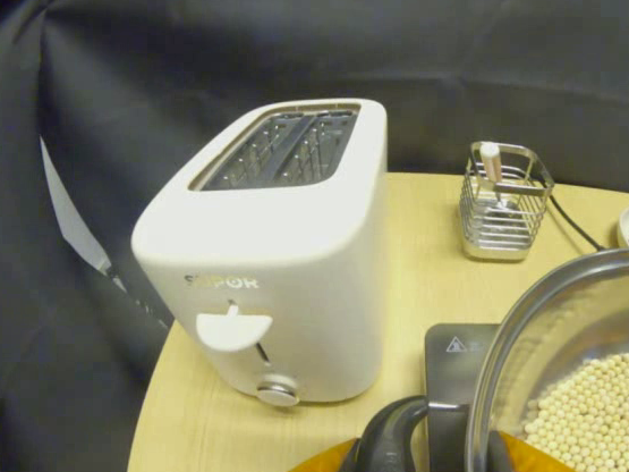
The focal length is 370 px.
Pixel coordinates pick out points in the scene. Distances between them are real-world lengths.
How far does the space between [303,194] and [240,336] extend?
3.23 inches

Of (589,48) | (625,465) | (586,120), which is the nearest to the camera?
(625,465)

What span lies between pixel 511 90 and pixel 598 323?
0.353m

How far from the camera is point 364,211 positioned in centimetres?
16.4

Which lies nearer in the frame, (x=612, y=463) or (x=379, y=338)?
(x=612, y=463)

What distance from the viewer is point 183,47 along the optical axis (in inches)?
15.14

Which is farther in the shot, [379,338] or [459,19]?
[459,19]

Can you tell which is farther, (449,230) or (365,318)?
(449,230)

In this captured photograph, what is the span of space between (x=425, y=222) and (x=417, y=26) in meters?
0.275

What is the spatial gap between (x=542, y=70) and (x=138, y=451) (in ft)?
2.075

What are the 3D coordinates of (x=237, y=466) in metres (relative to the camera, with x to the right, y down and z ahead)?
(-0.074, 0.190, 0.220)

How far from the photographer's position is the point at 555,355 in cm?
16.6

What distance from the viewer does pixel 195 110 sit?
453mm

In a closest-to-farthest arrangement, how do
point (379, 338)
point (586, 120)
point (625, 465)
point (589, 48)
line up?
point (625, 465) → point (379, 338) → point (589, 48) → point (586, 120)

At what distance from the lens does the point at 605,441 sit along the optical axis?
0.120m

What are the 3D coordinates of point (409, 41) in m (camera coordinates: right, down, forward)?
(0.089, -0.262, 0.358)

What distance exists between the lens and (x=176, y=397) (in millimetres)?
280

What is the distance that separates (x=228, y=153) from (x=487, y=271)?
28.2 centimetres

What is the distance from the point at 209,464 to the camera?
22.4 centimetres

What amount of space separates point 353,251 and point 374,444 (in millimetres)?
91

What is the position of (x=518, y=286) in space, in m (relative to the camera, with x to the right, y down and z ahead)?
(0.205, 0.056, 0.321)

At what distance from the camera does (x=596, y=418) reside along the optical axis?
13.5cm

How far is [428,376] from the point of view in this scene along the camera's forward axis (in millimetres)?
208
